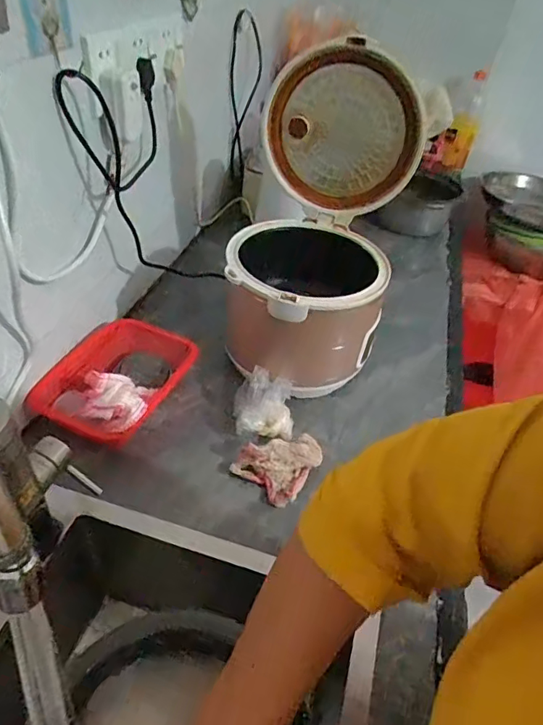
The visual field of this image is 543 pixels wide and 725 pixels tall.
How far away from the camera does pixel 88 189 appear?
0.629 meters

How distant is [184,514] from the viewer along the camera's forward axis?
581mm

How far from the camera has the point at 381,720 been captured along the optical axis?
45.7cm

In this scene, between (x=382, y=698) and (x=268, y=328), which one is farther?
(x=268, y=328)

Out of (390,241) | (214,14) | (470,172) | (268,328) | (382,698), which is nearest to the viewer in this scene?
(382,698)

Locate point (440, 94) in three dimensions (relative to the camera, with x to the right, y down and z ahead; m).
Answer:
(0.330, -0.521, 0.961)

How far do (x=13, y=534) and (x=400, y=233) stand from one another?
1.057 m

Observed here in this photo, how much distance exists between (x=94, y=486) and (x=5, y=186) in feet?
1.057

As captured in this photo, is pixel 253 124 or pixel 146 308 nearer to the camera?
pixel 146 308

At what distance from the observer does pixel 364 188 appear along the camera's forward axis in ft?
2.423

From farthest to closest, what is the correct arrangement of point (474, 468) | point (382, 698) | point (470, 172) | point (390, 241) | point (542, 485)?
point (470, 172) → point (390, 241) → point (382, 698) → point (474, 468) → point (542, 485)

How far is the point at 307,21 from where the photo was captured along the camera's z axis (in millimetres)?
1159

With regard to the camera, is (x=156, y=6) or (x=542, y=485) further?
(x=156, y=6)

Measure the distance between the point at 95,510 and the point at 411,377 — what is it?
0.516 m

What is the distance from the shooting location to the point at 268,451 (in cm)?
61.5

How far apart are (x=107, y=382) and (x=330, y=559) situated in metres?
0.401

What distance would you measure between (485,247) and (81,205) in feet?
3.084

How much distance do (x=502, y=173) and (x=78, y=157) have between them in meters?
1.123

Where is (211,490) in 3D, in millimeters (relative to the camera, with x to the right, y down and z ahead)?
(-74, 160, 616)

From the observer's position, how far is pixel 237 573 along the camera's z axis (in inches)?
21.68

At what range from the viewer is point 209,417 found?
27.82 inches

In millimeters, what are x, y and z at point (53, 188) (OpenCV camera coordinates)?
(-250, -199, 566)

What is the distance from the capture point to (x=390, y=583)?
12.42 inches
